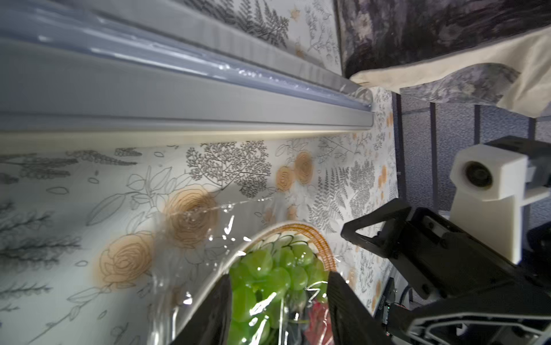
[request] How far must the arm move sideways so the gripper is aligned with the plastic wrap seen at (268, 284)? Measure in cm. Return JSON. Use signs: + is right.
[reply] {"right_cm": -0.7}
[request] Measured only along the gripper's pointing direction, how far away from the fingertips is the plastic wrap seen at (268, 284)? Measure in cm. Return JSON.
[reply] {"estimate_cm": 3.0}
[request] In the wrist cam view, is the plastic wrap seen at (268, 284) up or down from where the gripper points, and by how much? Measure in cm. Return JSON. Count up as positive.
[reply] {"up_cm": -4.6}
